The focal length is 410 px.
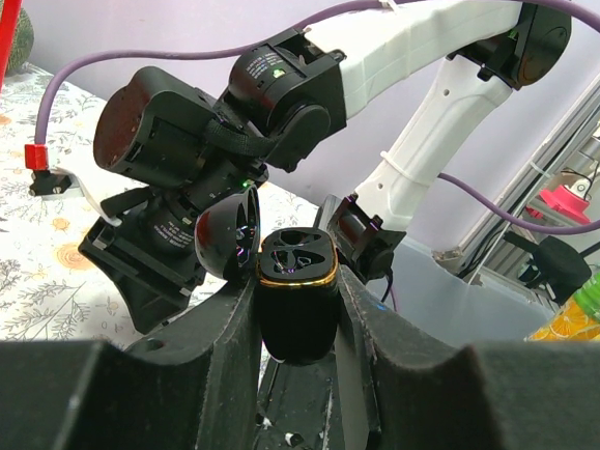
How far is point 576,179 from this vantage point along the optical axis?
1361 millimetres

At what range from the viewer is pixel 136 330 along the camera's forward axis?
397 millimetres

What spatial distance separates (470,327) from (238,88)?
0.560m

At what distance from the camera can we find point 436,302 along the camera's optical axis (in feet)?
2.236

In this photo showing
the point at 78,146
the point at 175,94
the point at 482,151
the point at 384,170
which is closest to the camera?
the point at 175,94

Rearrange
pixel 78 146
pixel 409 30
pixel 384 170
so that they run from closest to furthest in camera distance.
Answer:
pixel 409 30, pixel 384 170, pixel 78 146

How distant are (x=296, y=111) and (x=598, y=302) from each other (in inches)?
22.44

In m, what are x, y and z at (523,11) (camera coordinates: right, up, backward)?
(0.188, 0.179, -0.335)

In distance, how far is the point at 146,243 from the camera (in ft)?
1.068

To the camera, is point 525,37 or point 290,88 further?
point 525,37

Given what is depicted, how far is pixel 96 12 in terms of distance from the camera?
72.1cm

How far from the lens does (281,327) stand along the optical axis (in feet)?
0.383

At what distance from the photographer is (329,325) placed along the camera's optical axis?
120 millimetres

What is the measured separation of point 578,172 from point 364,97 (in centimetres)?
56.9

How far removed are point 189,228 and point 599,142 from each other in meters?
0.680

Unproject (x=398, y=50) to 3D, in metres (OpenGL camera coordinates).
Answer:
(0.074, 0.132, -0.304)

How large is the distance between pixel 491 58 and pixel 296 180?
18.97 inches

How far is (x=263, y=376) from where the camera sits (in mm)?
420

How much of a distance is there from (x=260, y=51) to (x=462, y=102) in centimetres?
21.5

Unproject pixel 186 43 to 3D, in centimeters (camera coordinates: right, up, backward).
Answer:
(-20.2, 32.3, -71.7)

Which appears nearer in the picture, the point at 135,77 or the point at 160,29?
the point at 135,77

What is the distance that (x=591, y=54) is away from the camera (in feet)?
2.054

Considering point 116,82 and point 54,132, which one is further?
point 116,82
